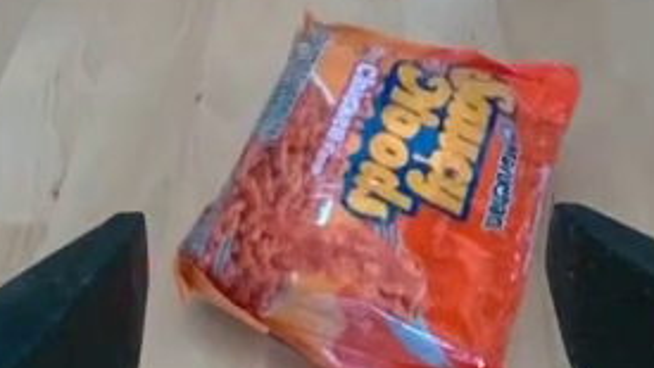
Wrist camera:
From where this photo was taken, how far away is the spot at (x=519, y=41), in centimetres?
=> About 35.9 centimetres
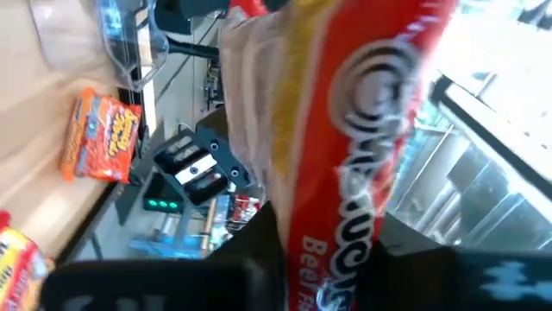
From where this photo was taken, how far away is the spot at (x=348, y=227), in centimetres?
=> About 6.5 centimetres
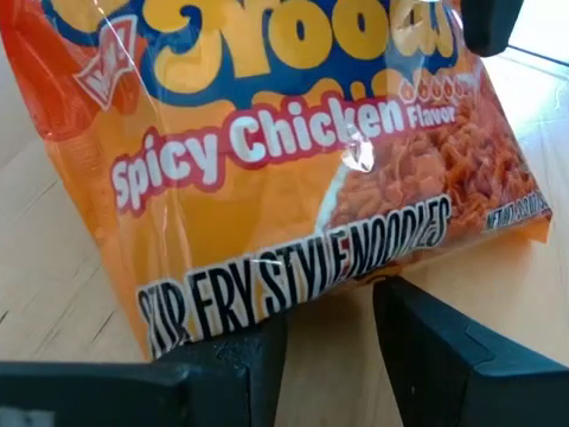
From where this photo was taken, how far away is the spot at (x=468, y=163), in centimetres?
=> About 9.5 centimetres
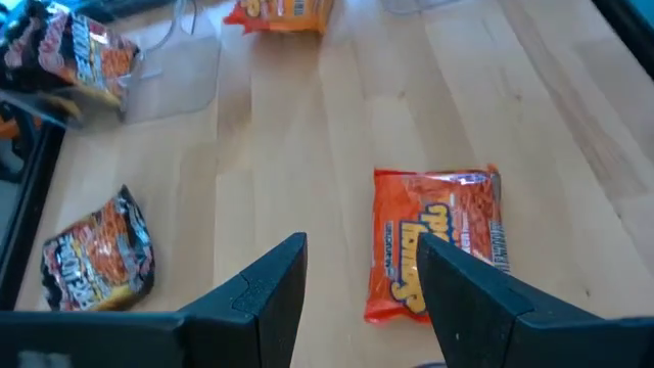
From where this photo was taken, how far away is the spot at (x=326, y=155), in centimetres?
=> About 36.8 centimetres
